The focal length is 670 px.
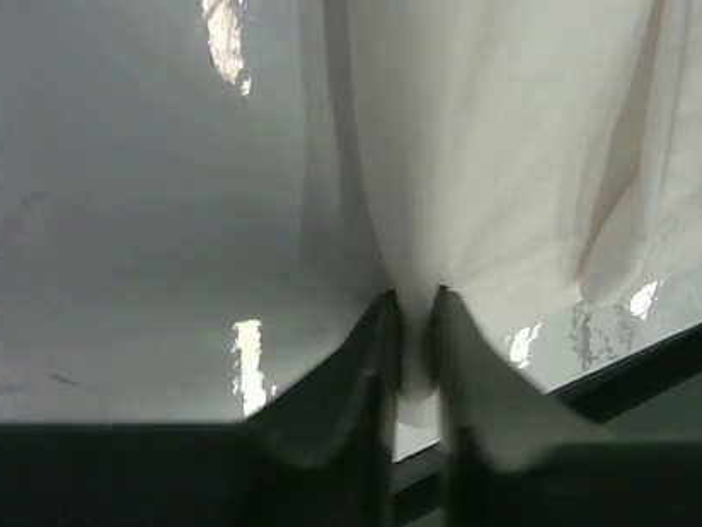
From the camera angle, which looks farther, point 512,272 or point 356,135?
point 512,272

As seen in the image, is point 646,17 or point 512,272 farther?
point 512,272

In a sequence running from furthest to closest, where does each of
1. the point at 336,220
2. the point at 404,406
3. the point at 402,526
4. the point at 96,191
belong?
1. the point at 402,526
2. the point at 404,406
3. the point at 336,220
4. the point at 96,191

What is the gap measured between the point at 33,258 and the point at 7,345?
0.055 feet

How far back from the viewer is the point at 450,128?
0.438ft

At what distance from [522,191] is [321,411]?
0.300 ft

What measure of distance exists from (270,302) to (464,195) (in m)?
0.048

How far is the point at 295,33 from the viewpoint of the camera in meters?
0.109

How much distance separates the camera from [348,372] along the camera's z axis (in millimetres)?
97

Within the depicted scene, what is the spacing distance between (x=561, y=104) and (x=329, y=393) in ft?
0.305

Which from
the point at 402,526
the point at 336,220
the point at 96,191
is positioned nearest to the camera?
the point at 96,191

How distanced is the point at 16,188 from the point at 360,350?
0.057 meters

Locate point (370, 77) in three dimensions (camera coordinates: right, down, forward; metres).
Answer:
(0.004, -0.034, 0.120)

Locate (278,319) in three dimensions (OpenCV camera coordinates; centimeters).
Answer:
(-1.5, 1.1, 14.2)

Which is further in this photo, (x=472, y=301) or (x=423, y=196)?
(x=472, y=301)

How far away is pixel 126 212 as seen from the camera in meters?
0.113

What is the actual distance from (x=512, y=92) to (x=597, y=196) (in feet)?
0.162

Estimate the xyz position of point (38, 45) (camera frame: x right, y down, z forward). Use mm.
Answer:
(-43, -30, 94)

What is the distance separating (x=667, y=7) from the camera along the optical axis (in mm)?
148

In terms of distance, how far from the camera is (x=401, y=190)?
0.447 feet

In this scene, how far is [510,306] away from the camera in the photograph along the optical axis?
0.579ft

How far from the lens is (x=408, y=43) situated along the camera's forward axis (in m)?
0.119

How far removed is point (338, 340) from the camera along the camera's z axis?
0.153 m
